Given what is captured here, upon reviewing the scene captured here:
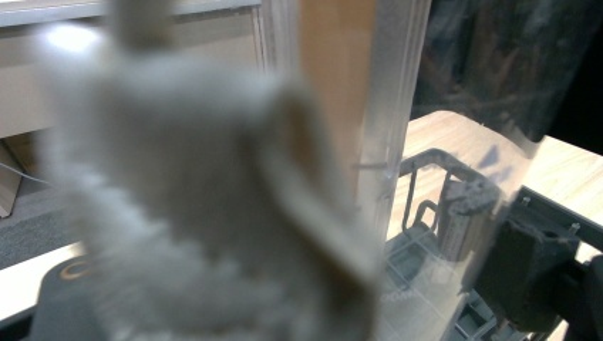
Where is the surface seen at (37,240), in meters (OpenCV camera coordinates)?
(-1.006, 0.267, 1.167)

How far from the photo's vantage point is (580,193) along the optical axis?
287mm

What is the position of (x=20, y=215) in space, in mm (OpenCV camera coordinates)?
(-1179, 187, 1285)

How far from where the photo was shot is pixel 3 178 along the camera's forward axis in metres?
1.356

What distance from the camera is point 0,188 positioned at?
1.312 m

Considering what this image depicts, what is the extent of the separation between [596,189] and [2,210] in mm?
1811

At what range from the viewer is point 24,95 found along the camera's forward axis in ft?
3.733

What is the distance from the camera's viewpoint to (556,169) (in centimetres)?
31.7

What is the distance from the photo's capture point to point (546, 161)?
329 mm

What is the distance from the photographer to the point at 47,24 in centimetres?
104.9

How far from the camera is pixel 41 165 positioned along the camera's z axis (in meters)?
1.564

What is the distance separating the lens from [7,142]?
1453 mm

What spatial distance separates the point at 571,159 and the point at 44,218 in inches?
65.12

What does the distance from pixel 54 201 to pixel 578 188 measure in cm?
171.8

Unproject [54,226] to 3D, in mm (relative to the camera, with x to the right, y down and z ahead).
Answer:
(-985, 223, 1221)

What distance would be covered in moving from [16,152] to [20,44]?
699 mm
